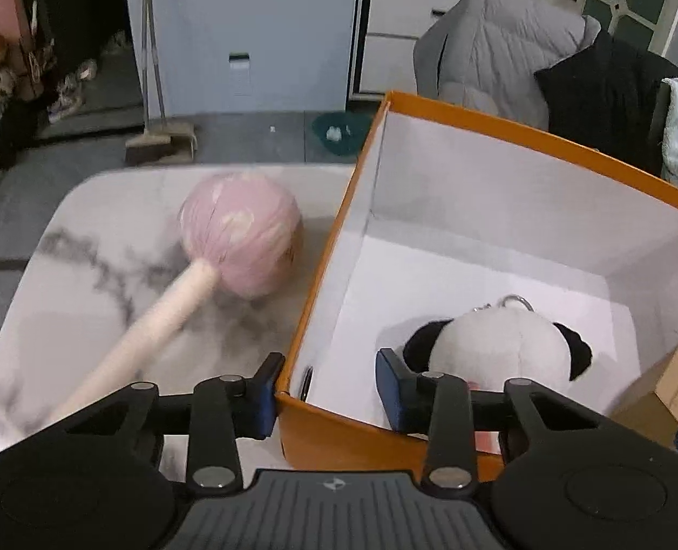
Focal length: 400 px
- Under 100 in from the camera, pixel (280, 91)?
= yep
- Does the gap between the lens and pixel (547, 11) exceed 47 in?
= nope
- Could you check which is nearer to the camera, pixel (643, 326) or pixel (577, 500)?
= pixel (577, 500)
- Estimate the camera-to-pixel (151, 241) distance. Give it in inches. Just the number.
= 11.7
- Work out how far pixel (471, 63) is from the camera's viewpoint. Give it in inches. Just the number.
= 26.2
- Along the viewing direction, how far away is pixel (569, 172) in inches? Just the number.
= 10.0
